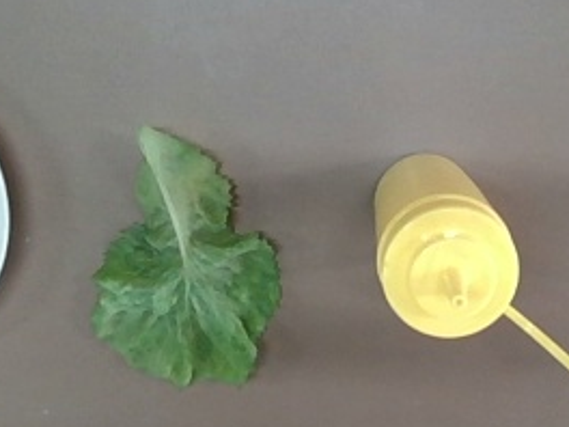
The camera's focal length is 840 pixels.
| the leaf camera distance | 526mm |
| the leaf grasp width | 111mm |
